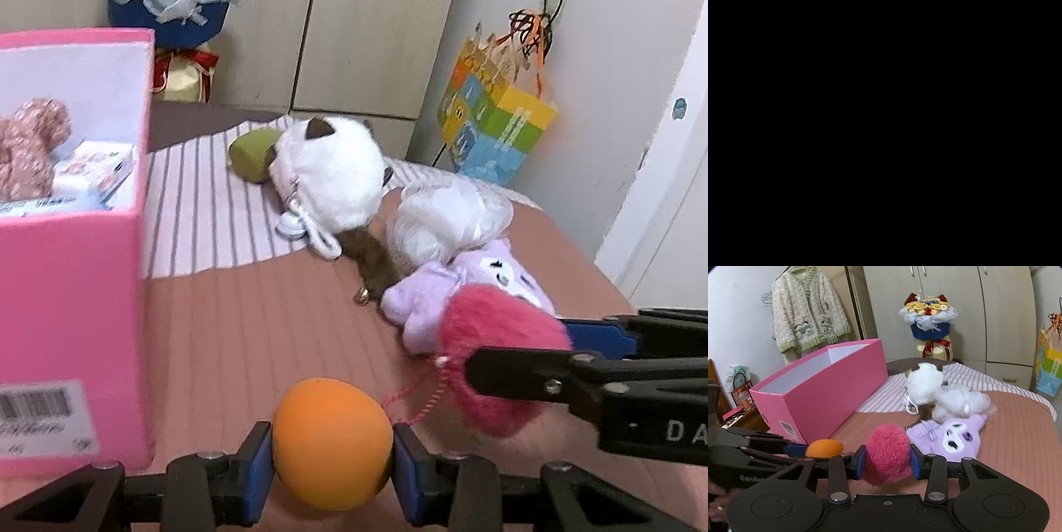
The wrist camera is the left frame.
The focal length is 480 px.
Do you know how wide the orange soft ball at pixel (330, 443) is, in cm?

3.4 cm.

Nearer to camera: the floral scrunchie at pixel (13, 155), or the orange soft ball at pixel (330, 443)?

The orange soft ball.

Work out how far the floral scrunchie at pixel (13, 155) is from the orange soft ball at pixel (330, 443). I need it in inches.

10.4 in.

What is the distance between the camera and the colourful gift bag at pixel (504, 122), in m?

0.727 m.

